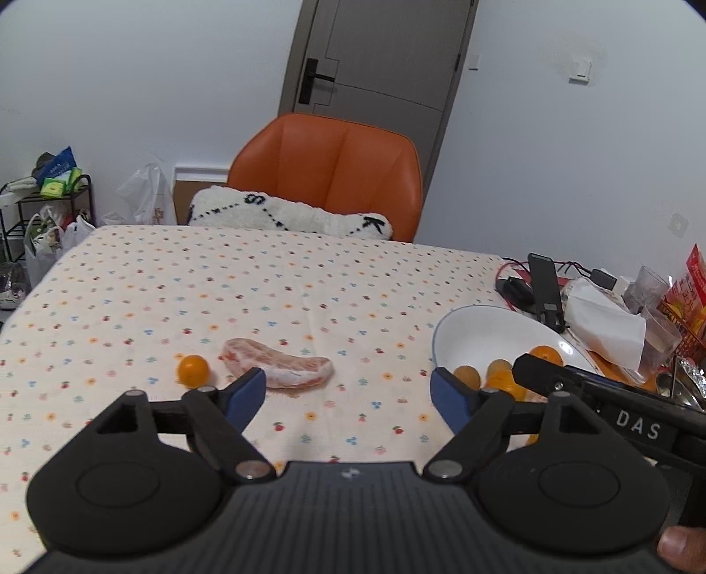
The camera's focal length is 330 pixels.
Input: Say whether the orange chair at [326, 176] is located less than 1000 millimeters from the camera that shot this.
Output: Yep
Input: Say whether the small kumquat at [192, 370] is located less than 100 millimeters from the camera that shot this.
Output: Nope
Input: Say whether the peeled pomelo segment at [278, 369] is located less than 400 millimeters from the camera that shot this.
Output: Yep
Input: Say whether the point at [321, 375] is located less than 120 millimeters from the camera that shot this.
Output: Nope
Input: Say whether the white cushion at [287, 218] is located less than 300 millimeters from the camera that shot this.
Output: Nope
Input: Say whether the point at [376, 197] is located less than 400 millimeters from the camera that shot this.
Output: Nope
